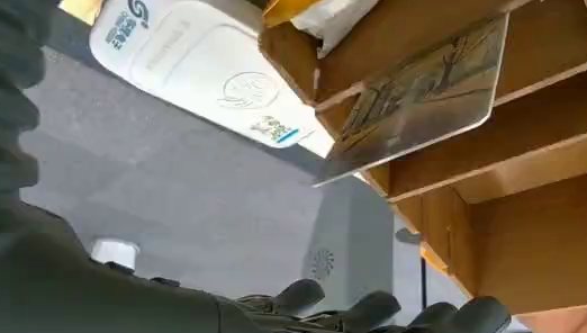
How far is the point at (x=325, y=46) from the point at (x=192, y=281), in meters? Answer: About 3.840 m
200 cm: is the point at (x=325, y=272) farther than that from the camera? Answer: No
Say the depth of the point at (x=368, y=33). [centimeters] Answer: About 18.8 cm
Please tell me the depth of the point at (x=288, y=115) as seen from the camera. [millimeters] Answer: About 284 mm
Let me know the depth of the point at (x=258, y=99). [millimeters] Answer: About 276 mm
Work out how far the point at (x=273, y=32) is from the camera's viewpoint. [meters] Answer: About 0.195 m
